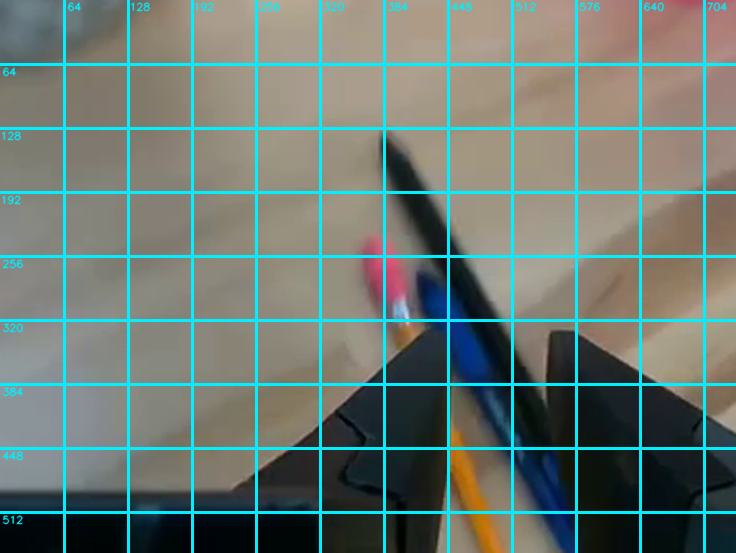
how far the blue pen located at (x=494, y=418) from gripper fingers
14.0 cm
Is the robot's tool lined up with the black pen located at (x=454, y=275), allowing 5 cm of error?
Yes
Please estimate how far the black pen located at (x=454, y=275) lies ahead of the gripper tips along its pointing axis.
12.9 cm
